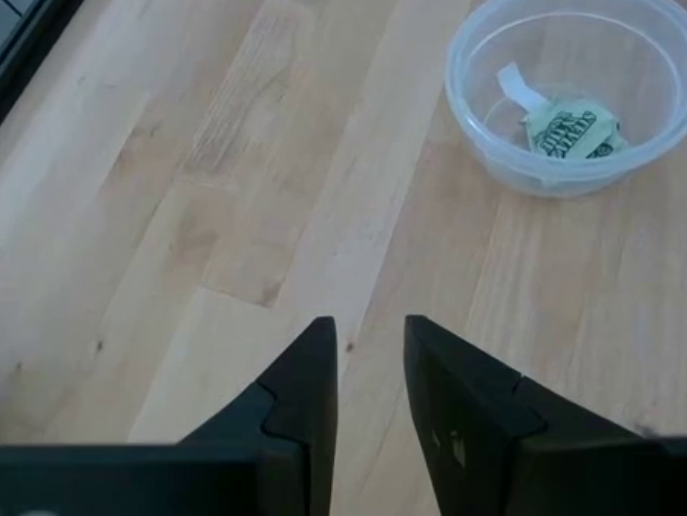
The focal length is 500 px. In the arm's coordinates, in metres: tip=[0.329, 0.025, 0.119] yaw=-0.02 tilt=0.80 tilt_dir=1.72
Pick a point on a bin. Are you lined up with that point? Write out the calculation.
Bin: pixel (580, 79)
Going straight down, the gripper lands at: (394, 404)
Offset right in the image ≈ 0.108 m
Offset up in the image ≈ 0.156 m
Image right, in the arm's axes = (cos(yaw), sin(yaw)) = (cos(-0.02), sin(-0.02)) = (1.000, -0.020)
Image up, in the arm's axes = (-sin(yaw), cos(yaw)) = (0.020, 1.000)
Move = offset right × image right + offset up × image up = 0.108 × (1.000, -0.020) + 0.156 × (0.020, 1.000) = (0.111, 0.154) m
Target = tip + move = (0.329, 0.025) + (0.111, 0.154) = (0.440, 0.179) m
Length of the move = √(0.111² + 0.154²) = 0.190 m
Lined up (within 0.02 m)? 0.190 ≥ 0.02, so no
